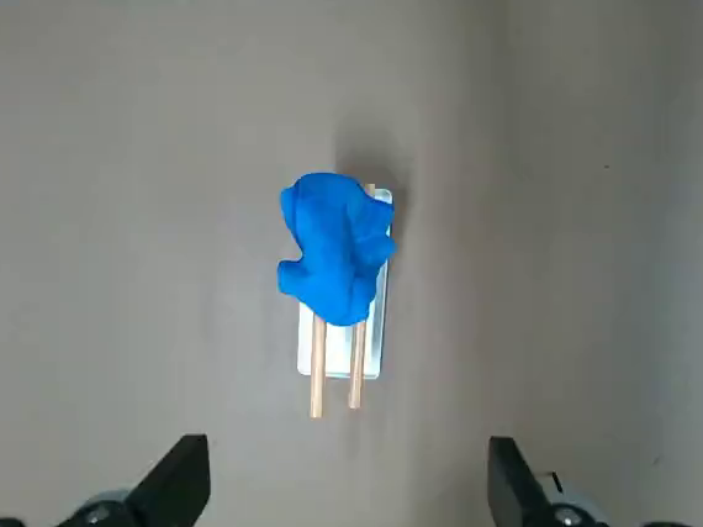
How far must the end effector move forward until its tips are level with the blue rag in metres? ~0.281 m
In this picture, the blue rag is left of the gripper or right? left
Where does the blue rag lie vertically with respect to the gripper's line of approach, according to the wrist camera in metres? up: 0.072 m
